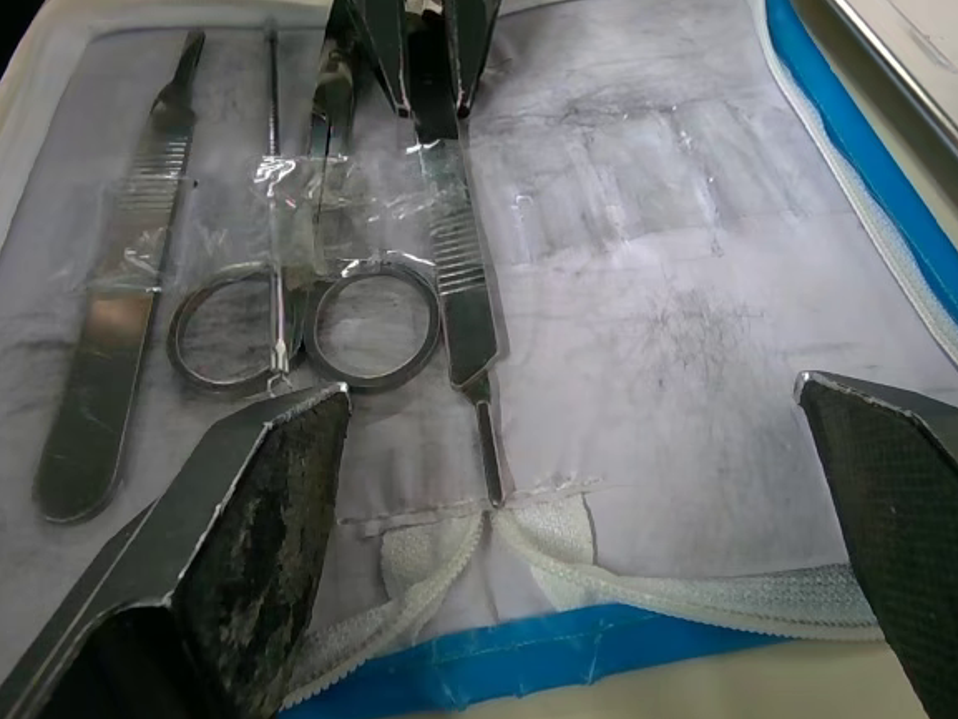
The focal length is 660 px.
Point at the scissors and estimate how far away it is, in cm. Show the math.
Pixel: (299, 306)
Edges: (178, 308), (439, 308)
Apparent span = 439 - 178 = 261 px
Physical span: about 4.6 cm
Distance from the camera = focal length * physical span / apparent span = 660 * 4.6 / 261 = 11.6 cm
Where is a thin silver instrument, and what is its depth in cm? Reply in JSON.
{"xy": [85, 444], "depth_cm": 10.0}
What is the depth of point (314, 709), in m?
0.083
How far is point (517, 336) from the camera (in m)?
0.113
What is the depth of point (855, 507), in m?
0.082
